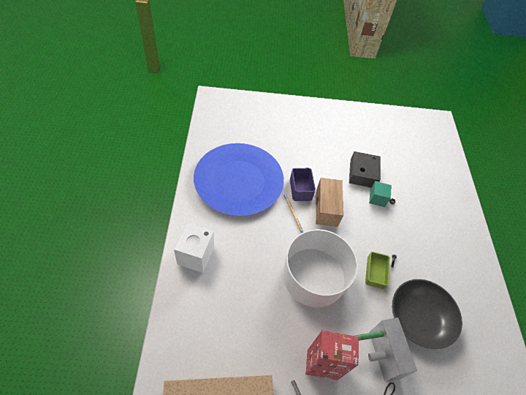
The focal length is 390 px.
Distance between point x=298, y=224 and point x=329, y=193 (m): 0.10
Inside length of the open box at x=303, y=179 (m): 0.07
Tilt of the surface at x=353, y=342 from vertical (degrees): 90
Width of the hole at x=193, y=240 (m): 0.03
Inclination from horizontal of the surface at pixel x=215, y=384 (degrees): 0
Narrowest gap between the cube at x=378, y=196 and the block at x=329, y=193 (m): 0.08
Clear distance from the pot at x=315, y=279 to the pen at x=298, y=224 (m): 0.03
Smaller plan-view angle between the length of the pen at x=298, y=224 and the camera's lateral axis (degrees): 70
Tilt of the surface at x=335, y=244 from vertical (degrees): 3
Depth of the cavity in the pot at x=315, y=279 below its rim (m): 0.08
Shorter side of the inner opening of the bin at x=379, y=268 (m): 0.04
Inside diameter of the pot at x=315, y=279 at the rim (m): 0.14
